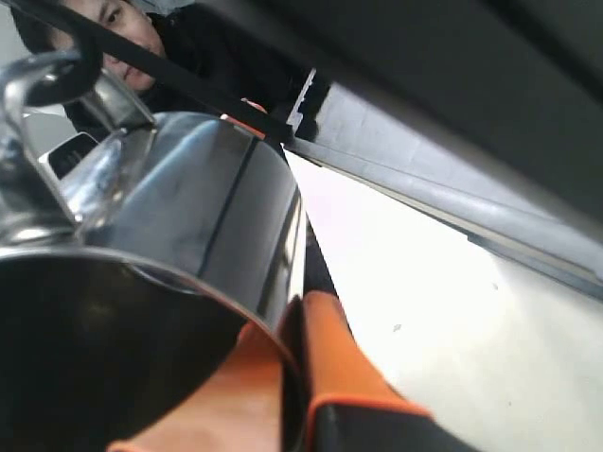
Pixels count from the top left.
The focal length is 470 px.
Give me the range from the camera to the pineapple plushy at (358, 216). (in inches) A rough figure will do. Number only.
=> Not found
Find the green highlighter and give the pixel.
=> Not in the image
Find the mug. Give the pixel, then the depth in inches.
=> (186, 207), 4 in
